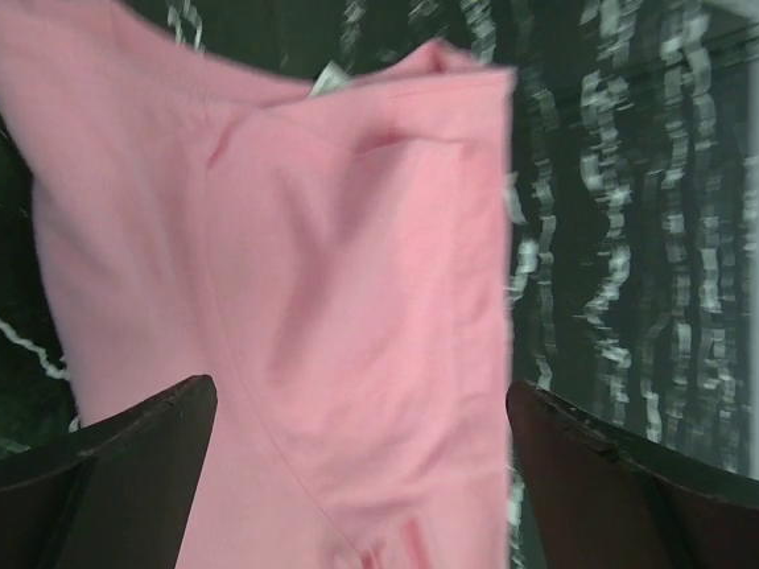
> Starting from the centre of the picture, which direction leads toward the pink cloth at (250, 231), right or left?
left
> To move the pink cloth at (250, 231) toward the middle of the image, do I slide it left or right?
right
